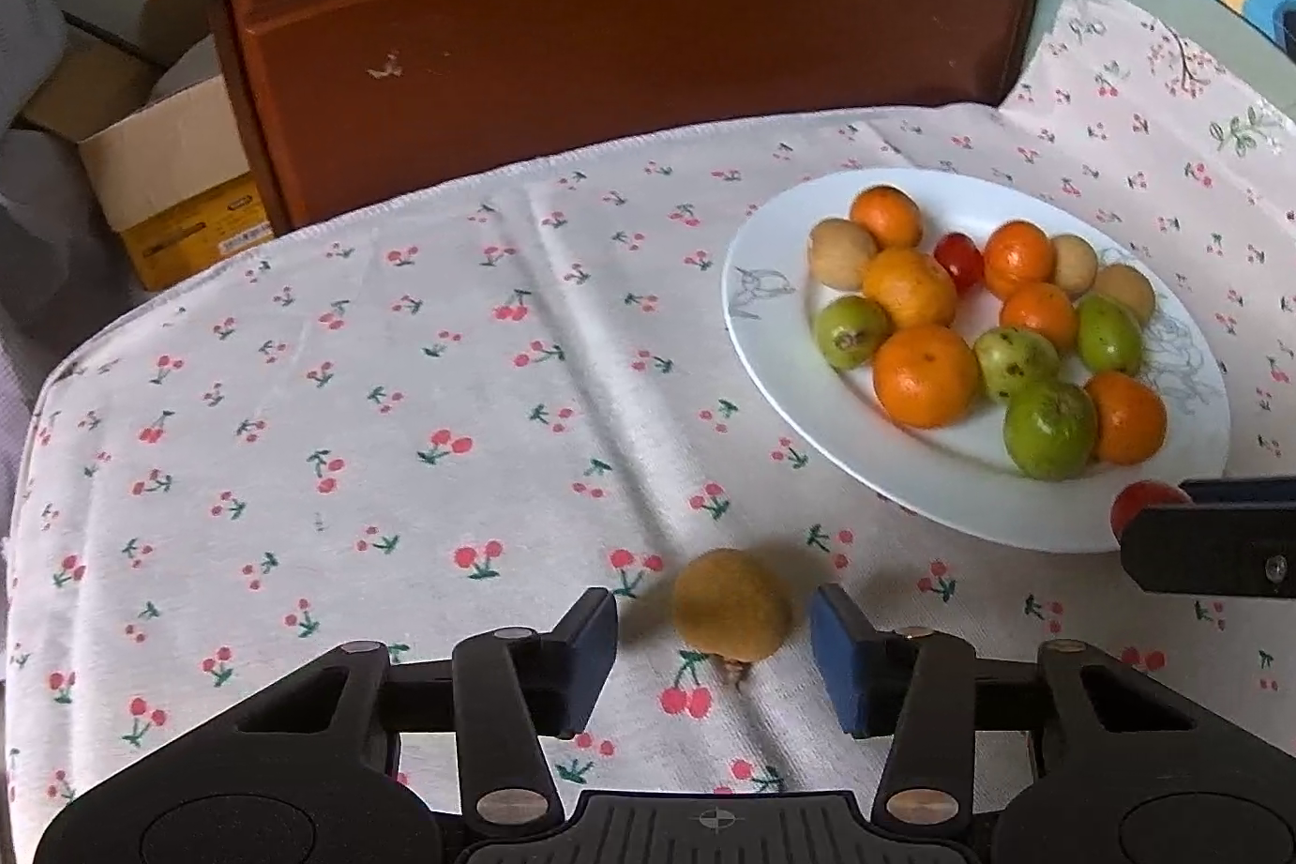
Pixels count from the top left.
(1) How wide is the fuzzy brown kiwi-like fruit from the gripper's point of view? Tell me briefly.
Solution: 29 millimetres wide.
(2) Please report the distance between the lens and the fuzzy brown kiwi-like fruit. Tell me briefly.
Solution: About 157 millimetres.
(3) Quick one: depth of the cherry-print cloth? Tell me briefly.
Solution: Close to 219 millimetres.
